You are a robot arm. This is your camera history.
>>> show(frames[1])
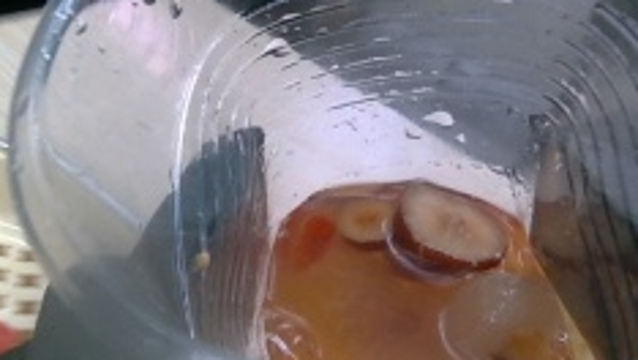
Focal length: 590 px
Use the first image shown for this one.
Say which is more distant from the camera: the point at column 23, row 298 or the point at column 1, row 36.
The point at column 1, row 36.
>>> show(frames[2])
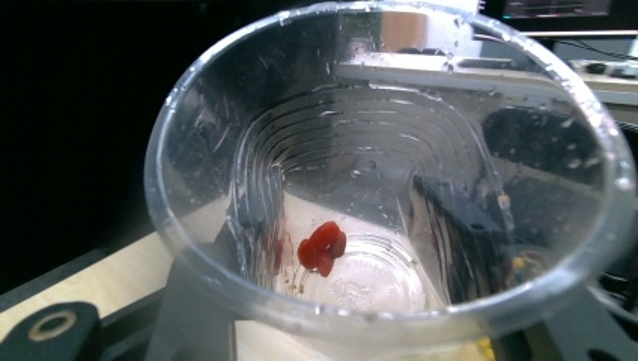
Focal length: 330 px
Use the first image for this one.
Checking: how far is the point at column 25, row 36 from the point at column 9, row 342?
Approximately 40.0 cm.
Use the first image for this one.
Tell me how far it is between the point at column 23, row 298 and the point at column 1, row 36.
Approximately 38.3 cm.
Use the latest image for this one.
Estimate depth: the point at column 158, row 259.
Approximately 49.9 cm.
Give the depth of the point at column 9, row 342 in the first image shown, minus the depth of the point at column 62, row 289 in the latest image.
-25.1 cm.
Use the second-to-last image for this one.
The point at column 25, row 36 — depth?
Approximately 51.9 cm.
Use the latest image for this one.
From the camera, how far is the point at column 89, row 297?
Approximately 43.4 cm.
